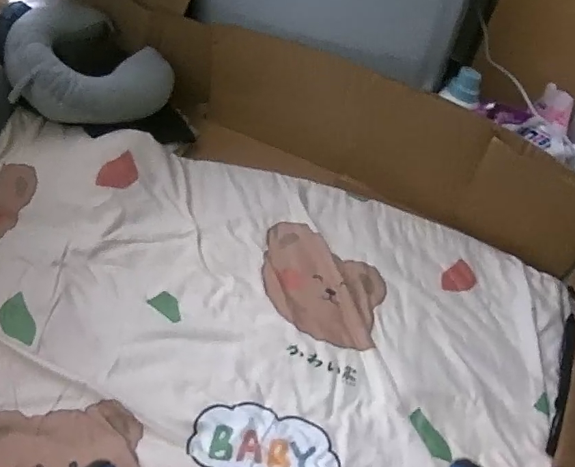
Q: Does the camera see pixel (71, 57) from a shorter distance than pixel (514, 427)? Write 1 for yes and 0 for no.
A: 0
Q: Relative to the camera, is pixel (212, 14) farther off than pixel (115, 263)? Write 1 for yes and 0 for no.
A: 1
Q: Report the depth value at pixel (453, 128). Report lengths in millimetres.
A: approximately 745 millimeters
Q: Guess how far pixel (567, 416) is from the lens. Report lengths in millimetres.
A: approximately 542 millimeters
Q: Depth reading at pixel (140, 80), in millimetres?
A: approximately 813 millimeters
